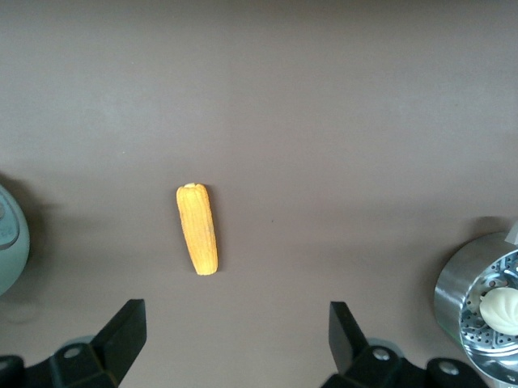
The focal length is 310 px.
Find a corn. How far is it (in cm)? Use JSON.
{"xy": [198, 229], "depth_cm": 49.9}
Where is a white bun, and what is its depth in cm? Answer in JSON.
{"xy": [498, 305], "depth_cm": 52.5}
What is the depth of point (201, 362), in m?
0.58
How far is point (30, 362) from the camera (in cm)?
58.8
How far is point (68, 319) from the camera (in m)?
0.57
